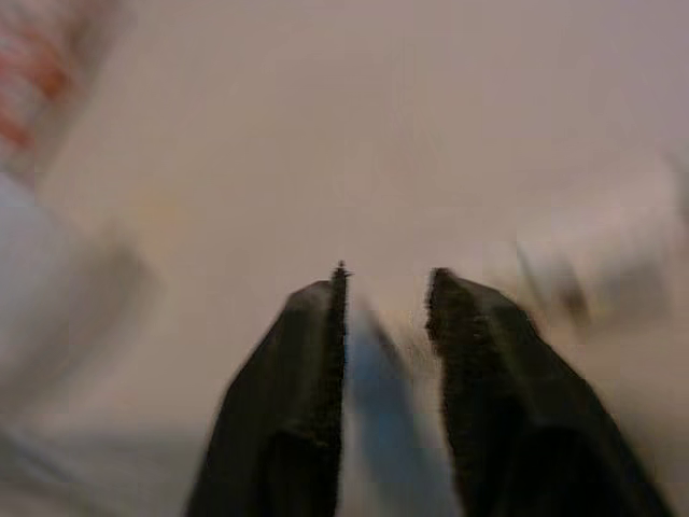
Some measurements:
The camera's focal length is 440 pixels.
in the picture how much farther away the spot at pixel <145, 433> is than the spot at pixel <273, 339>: 12.2 cm
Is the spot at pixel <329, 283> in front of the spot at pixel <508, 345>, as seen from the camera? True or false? false
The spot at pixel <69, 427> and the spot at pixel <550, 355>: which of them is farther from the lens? the spot at pixel <69, 427>
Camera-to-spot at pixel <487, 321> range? 7.4 cm
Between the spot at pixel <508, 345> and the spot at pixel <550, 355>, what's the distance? 0.7 cm
